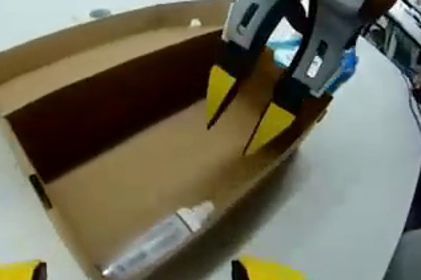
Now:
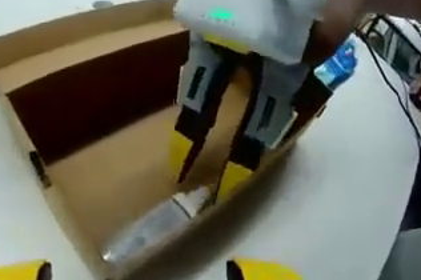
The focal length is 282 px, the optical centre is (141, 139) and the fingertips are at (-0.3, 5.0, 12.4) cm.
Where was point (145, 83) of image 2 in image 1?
[147, 95]
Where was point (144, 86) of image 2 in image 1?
[145, 97]
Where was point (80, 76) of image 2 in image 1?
[80, 92]
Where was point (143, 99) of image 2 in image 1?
[144, 110]
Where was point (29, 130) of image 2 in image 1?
[29, 152]
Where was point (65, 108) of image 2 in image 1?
[66, 126]
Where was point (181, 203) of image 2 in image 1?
[184, 218]
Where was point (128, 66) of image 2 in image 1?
[128, 80]
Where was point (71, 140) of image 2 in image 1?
[72, 156]
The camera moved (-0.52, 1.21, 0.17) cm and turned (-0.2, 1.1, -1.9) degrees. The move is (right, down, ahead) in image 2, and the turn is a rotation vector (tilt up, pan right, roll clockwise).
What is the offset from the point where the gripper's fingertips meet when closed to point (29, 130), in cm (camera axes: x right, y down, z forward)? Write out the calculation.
In image 1: (29, 152)
Lens distortion: too large to triangulate
Depth by eye ≈ 23.6 cm
Right of the camera ≈ -9.9 cm
Down from the camera ≈ -0.8 cm
From the fingertips = (right, down, depth) - fingertips = (-9.9, -0.8, 23.6) - (-0.3, 5.0, 12.4) = (-9.6, -5.8, 11.2) cm
Between the fingers? no
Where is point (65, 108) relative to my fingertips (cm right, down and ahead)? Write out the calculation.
In image 1: (66, 126)
Lens distortion: small
Without the rotation = (66, 126) rotated by (0.2, -1.1, 1.9) degrees = (61, 122)
Shift in y = 122 - 108 = 14 px
Pixels from centre = 122 - 139 = -17 px
Depth = (focal length * move down - pixels from centre * move ahead) / shift = (282 * 1.21 - (-17) * 0.17) / 14 = (341.22 - (-2.89)) / 14 = 344.11 / 14 = 24.6 cm
Right of the camera ≈ -6.8 cm
Down from the camera ≈ -2.7 cm
From the fingertips = (right, down, depth) - fingertips = (-6.8, -2.7, 24.6) - (-0.3, 5.0, 12.4) = (-6.5, -7.7, 12.2) cm
Between the fingers? no
